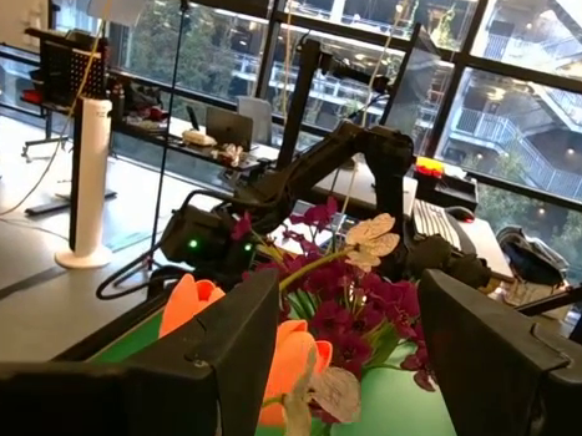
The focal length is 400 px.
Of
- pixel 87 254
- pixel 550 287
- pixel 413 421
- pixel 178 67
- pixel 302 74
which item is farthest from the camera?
pixel 178 67

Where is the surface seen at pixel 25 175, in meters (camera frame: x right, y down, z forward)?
(-2.112, -0.342, 3.265)

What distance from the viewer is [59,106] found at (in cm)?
229.6

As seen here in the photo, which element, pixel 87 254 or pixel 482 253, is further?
pixel 87 254

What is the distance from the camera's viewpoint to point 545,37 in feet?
9.668

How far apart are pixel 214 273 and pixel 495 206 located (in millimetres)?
3350

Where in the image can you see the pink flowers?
(333, 320)

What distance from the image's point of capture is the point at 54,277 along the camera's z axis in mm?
2167

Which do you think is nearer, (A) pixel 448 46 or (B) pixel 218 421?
(B) pixel 218 421

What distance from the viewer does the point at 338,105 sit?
3.335 meters

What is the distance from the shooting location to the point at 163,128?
236.8 centimetres

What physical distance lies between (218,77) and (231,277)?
331.5 centimetres

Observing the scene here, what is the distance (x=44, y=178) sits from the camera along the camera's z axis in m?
3.224

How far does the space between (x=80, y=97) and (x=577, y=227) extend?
3.669 metres

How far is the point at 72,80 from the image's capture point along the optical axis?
2247 mm

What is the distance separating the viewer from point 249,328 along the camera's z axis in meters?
0.078

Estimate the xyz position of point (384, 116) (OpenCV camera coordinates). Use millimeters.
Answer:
(255, -276, 1092)

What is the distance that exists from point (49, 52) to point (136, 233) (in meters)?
1.216
